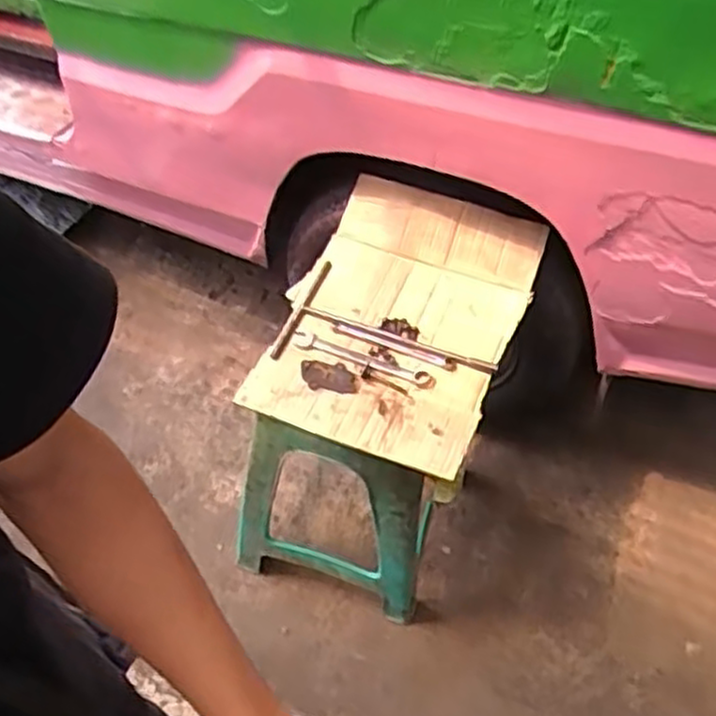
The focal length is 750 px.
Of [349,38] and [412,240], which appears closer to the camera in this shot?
[349,38]

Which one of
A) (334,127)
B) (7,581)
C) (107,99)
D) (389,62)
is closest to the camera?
(7,581)

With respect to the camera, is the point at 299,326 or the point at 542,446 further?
the point at 542,446

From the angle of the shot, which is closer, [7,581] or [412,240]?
[7,581]

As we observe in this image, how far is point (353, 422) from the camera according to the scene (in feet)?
3.221

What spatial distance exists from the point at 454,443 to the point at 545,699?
555 millimetres

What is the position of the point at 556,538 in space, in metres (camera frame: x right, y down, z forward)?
(0.366, 0.333, 1.382)

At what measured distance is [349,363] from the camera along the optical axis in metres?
1.041

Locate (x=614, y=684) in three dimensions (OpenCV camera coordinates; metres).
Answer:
(0.420, 0.534, 1.227)

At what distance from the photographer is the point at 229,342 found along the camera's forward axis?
1.635 meters

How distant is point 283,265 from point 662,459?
32.10 inches

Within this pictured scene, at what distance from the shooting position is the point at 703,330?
3.440 ft

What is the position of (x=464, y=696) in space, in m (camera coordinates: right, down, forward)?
(0.175, 0.554, 1.229)

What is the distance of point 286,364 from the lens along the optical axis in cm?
103.0

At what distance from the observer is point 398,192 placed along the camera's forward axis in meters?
1.122

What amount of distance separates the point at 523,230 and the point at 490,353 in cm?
18.5

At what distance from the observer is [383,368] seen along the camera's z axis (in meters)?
1.032

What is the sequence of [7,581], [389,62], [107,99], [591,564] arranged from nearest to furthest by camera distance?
[7,581] → [389,62] → [107,99] → [591,564]

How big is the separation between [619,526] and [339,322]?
0.704 m

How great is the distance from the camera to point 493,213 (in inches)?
42.93

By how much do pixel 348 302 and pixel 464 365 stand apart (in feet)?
0.667

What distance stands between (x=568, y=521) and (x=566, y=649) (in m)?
0.234

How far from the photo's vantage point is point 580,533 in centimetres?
138.7
